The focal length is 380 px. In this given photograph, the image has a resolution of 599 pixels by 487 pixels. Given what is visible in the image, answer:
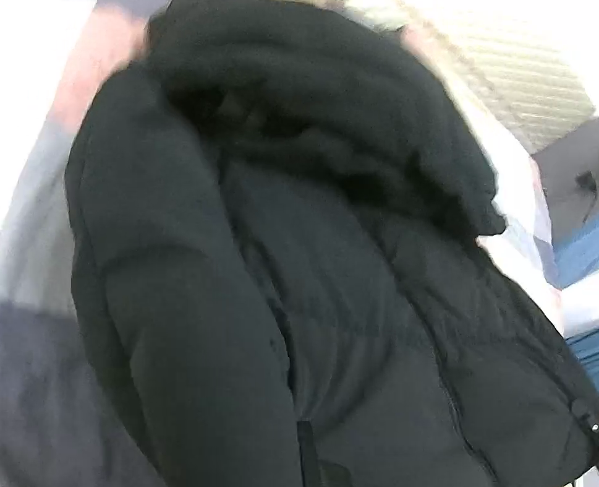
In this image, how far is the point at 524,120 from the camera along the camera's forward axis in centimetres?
126.4

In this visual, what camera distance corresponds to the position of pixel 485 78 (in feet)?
3.803

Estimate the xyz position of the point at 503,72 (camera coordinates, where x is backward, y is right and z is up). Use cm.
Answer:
(-112.6, 71.5, 65.4)

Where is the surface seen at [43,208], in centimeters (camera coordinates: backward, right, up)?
(-21.9, -17.3, 3.4)

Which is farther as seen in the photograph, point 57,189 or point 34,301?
point 57,189

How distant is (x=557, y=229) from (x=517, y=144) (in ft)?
2.418

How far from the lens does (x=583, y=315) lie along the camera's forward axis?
1.580 metres

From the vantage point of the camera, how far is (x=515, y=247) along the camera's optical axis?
910mm

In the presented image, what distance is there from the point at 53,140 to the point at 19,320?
147mm

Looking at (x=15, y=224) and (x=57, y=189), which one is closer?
(x=15, y=224)

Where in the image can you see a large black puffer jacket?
[316,272]

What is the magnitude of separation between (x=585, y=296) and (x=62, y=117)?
197.9 centimetres

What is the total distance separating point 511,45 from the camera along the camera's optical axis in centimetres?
103.6

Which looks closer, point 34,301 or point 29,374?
point 29,374

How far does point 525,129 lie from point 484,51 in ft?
1.306

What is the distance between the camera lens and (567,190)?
156.1cm

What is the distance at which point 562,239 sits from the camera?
1193 millimetres

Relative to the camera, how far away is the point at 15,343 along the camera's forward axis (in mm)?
169
